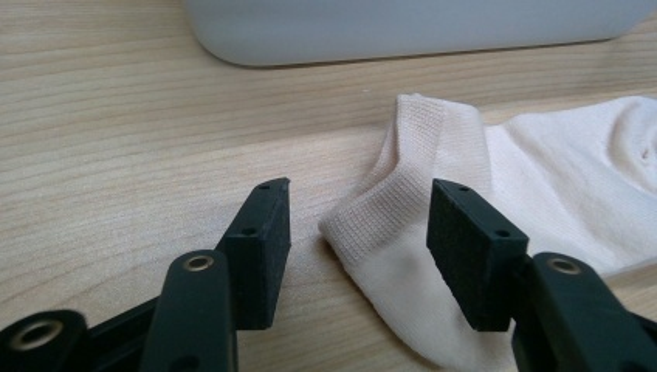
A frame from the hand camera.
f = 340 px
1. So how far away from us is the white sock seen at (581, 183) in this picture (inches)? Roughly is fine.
6 in
